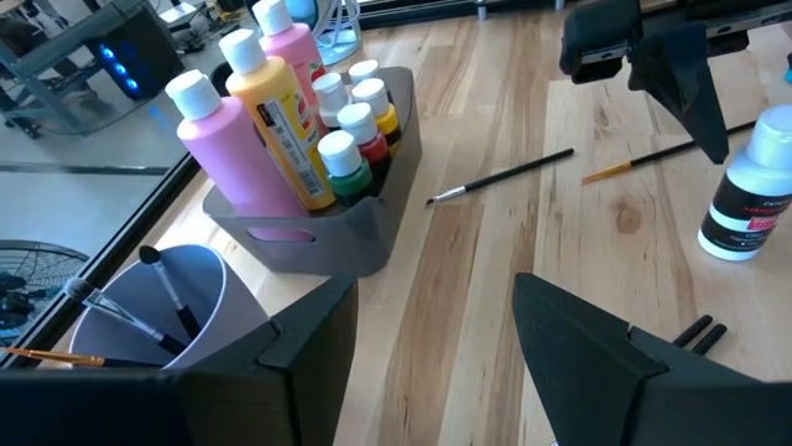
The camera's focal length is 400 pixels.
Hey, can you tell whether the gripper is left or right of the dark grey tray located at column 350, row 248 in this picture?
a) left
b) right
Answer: b
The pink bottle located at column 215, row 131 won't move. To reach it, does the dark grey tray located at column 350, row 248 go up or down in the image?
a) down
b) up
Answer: b
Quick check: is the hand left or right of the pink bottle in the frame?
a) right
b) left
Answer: a
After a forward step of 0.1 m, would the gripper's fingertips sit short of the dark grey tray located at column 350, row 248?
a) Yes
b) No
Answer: a
